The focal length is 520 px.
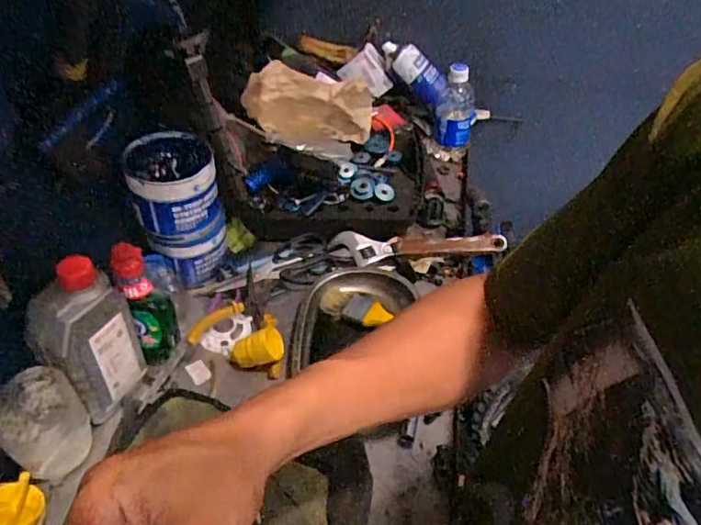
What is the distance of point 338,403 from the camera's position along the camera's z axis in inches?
12.76

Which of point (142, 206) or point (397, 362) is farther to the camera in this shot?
point (142, 206)

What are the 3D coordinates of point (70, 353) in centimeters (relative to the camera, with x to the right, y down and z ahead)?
(-25.2, 8.2, 46.6)

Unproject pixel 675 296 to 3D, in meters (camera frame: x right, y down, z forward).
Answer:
(0.132, 0.014, 0.210)

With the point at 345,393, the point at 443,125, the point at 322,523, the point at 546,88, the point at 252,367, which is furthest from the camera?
the point at 546,88

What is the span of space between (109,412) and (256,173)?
36.9 centimetres

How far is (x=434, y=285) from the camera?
720 millimetres

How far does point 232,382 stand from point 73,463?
0.574 ft

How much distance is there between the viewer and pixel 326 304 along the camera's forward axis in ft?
2.171

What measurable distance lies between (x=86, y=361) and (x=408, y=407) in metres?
0.315

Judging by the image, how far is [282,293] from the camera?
692mm

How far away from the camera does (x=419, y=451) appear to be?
54.6 centimetres

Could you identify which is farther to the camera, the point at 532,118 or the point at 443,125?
the point at 532,118

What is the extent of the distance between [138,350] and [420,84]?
671 millimetres

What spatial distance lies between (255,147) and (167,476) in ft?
1.821

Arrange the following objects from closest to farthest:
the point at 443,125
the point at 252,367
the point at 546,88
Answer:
the point at 252,367
the point at 443,125
the point at 546,88

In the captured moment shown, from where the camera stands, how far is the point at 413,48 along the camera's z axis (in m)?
0.906

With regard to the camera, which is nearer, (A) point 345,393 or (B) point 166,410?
(A) point 345,393

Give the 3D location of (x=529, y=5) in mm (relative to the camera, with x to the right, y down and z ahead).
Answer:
(291, -418, 839)

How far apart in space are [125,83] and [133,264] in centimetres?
20.5

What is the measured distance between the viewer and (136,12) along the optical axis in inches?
20.54

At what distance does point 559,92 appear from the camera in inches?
40.58

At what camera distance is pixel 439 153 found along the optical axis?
941 millimetres
